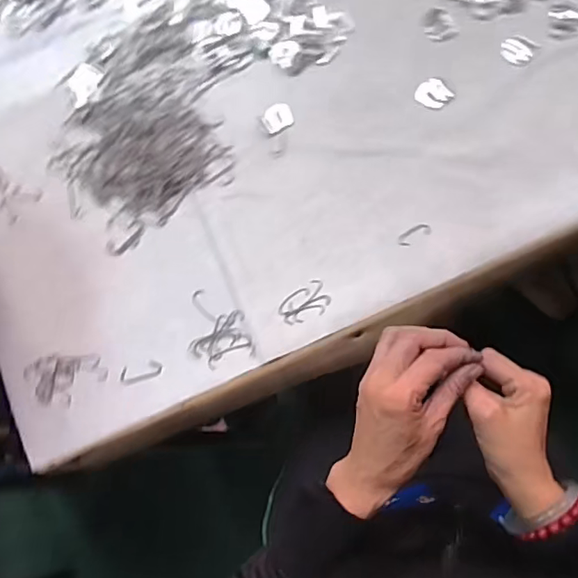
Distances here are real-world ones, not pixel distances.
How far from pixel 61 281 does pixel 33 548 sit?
1.14 meters

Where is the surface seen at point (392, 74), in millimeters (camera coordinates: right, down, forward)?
(118, -227, 585)

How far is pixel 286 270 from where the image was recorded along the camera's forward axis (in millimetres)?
546

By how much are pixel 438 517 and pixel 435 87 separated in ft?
1.45

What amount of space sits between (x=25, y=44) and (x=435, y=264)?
0.54 meters

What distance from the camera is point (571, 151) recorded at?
19.89 inches

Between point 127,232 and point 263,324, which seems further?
point 127,232

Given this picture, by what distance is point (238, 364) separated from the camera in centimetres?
52.4

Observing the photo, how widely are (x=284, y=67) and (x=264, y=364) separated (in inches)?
13.01

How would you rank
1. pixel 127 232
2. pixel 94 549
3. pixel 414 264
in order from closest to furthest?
pixel 414 264
pixel 127 232
pixel 94 549

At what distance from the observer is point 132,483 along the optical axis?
4.737 ft

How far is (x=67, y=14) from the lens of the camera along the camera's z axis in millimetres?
686

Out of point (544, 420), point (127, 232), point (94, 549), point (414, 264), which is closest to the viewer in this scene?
point (544, 420)

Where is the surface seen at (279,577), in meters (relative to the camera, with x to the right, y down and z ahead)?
(-0.006, 0.219, 0.364)

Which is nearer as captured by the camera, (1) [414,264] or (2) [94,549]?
(1) [414,264]

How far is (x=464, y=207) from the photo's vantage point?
52.0cm

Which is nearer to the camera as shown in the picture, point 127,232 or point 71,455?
point 71,455

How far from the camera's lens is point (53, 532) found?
1.40 meters

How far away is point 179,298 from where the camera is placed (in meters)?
0.56

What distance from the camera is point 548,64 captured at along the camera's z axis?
543mm

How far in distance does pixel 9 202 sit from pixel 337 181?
1.185 ft

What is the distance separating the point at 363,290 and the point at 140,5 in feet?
1.40

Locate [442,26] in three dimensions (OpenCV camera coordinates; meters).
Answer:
(0.171, -0.278, 0.585)
